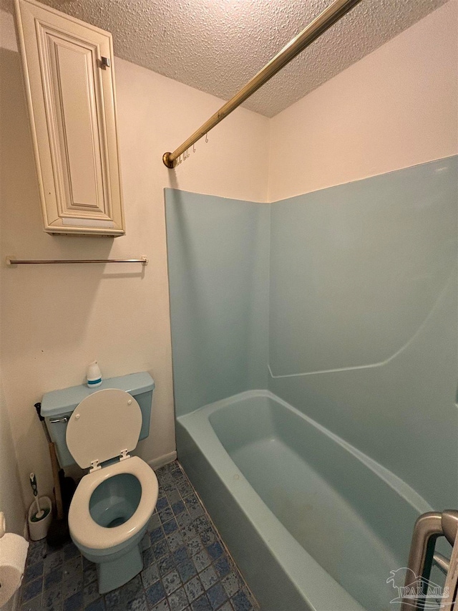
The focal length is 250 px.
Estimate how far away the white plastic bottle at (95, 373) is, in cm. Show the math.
Opposite edges: (93, 362), (96, 387)
Actual span ≈ 13.9 cm
Apparent span = √((96 − 93)² + (387 − 362)²) = 25 px
Distance = focal length × actual span / apparent span = 250 × 13.9 / 25 = 139.0 cm
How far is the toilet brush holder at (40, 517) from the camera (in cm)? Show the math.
Opposite edges: (41, 496), (38, 541)
Actual span ≈ 23.3 cm
Apparent span = √((41 − 38)² + (541 − 496)²) = 45 px
Distance = focal length × actual span / apparent span = 250 × 23.3 / 45 = 129.4 cm
